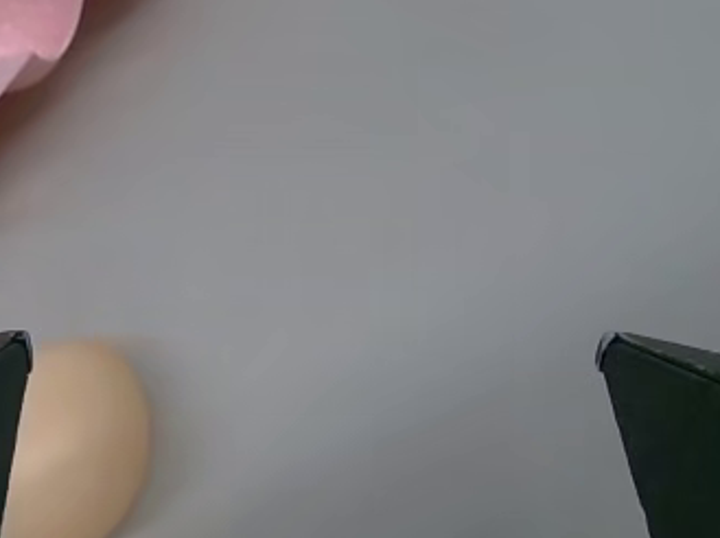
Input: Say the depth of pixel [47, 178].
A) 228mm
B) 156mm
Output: A)
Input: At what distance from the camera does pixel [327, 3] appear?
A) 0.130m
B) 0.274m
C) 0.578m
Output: B)
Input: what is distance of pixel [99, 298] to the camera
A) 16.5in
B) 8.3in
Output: B)
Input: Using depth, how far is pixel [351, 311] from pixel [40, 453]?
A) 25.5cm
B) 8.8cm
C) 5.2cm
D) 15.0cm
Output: B)
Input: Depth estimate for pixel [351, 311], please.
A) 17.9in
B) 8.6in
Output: B)
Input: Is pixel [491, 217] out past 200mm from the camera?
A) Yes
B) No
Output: A)
